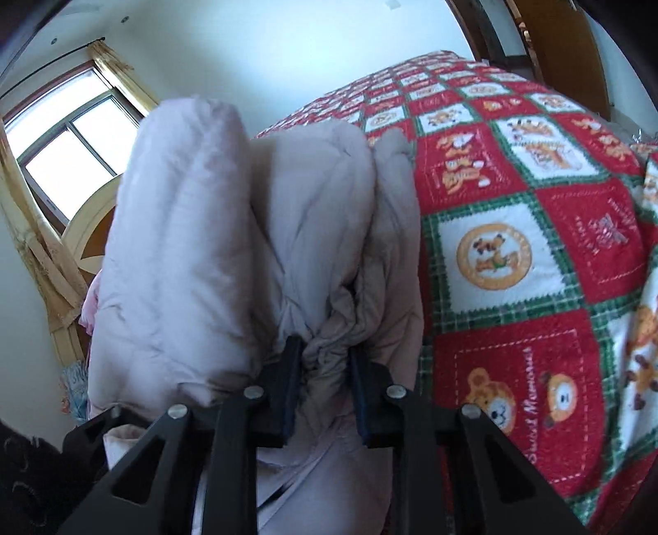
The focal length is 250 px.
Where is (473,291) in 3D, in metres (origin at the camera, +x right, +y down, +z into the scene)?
(0.084, 0.005, 0.122)

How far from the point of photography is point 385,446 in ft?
0.202

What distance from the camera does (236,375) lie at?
8.6 centimetres

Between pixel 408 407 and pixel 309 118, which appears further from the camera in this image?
pixel 309 118

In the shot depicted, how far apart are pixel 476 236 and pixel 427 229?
0.126 ft

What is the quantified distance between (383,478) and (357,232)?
107mm

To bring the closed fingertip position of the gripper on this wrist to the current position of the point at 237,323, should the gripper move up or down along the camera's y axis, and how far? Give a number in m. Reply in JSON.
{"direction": "up", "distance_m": 0.022}

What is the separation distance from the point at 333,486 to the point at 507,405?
85mm

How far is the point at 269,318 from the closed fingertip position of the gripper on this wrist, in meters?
0.040

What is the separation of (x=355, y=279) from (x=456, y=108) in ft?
1.109

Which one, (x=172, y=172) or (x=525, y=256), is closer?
(x=172, y=172)

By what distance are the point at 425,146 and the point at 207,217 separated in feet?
0.833

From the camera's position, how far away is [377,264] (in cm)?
9.7

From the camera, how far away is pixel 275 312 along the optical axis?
0.343 feet

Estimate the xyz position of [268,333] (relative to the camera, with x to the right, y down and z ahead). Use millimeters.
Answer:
(-22, 22, 104)

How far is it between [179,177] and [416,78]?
2.198ft

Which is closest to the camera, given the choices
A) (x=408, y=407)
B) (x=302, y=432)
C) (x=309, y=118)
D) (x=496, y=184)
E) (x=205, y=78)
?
(x=408, y=407)

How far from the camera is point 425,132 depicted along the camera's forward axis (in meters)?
0.257

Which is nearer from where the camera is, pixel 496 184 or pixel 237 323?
pixel 237 323

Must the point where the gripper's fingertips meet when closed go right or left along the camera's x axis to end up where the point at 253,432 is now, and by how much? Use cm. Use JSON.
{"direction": "left", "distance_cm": 2.0}

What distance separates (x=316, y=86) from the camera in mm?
1662

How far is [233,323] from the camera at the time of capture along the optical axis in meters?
0.084

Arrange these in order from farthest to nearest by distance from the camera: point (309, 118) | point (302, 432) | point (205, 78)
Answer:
point (205, 78), point (309, 118), point (302, 432)

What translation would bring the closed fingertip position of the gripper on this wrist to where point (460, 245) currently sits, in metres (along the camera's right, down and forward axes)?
(0.088, -0.060, 0.015)

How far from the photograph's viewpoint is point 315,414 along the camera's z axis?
0.093m

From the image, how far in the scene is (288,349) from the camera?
0.310 ft

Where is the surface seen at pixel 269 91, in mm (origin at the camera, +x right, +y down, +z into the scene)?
(-454, -1665, 1723)
